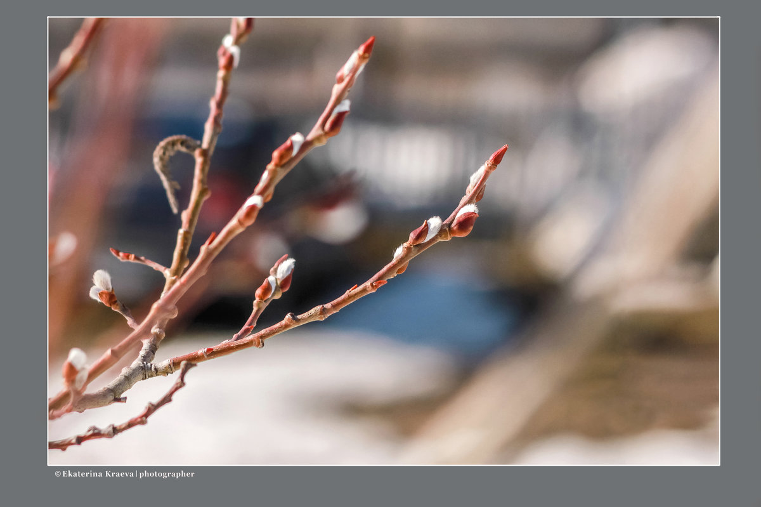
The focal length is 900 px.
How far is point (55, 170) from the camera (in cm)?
43.3
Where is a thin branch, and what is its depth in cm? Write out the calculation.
Position in the image: (319, 312)
Edge pixels: (75, 407), (505, 148)
Size in pixels = √((505 − 75)² + (407 − 148)²) = 502 px
Real size ≈ 16.0 cm
Distance = focal length × real size ÷ size in pixels = 900 × 16.0 ÷ 502 = 28.7 cm
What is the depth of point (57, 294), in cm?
43.6
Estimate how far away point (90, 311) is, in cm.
43.2
